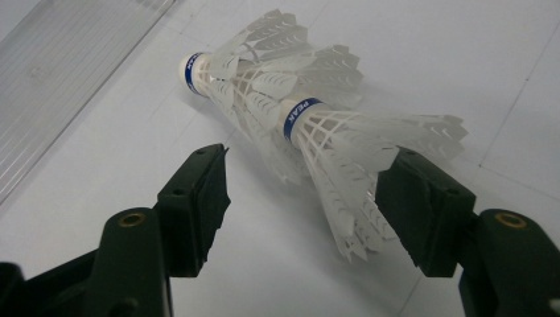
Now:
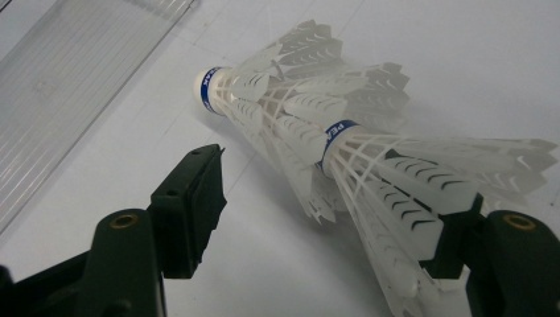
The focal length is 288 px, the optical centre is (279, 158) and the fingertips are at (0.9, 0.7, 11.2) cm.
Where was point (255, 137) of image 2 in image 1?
[229, 111]
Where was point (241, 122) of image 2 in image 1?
[218, 99]
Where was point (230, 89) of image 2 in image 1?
[209, 71]
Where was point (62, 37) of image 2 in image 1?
[55, 26]
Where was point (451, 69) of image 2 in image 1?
[403, 54]
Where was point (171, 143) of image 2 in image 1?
[158, 122]
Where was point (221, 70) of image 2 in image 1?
[202, 55]
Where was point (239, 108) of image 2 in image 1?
[217, 88]
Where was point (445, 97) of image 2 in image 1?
[398, 77]
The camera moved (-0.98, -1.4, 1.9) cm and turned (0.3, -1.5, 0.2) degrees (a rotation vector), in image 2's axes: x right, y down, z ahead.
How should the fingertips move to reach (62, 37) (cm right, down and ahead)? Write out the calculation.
In image 1: (55, 26)
Lens distortion: small
With the camera's turn undone = (55, 26) rotated by (-0.3, 1.5, -0.2) degrees = (67, 31)
Shift in y = 31 - 37 = -6 px, too small to triangulate
Depth by eye ≈ 24.8 cm
Right of the camera ≈ -18.9 cm
Down from the camera ≈ -10.5 cm
Offset = (right, down, depth) - fingertips = (-18.9, -10.5, 24.8) - (0.9, 0.7, 11.2) = (-19.8, -11.2, 13.6) cm
Would closing now pinch that exact spot? no
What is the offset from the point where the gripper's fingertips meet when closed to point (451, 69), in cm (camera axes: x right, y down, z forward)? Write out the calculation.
In image 1: (403, 54)
Lens distortion: small
With the camera's turn undone = (403, 54) rotated by (-0.3, 1.5, -0.2) degrees = (411, 54)
Shift in x = 411 - 451 = -40 px
Pixels from centre = 411 - 279 = 132 px
Depth = (focal length × move right - pixels from centre × move ahead) / shift = (288 × (-0.98) - 132 × 1.9) / (-40) = (-282.24 - 250.8) / (-40) = -533.04 / (-40) = 13.3 cm
Right of the camera = (x - centre x) × depth / focal length = (451 - 279) × 13.3 / 288 = 7.9 cm
Down from the camera = (y - centre y) × depth / focal length = (69 - 158) × 13.3 / 288 = -4.1 cm
Offset = (right, down, depth) - fingertips = (7.9, -4.1, 13.3) - (0.9, 0.7, 11.2) = (7.0, -4.8, 2.1) cm
Would closing now pinch that exact spot? no
